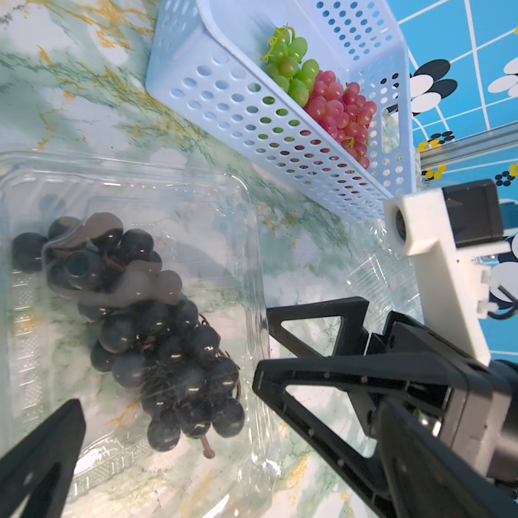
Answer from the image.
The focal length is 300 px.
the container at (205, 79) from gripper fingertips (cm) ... 17.9
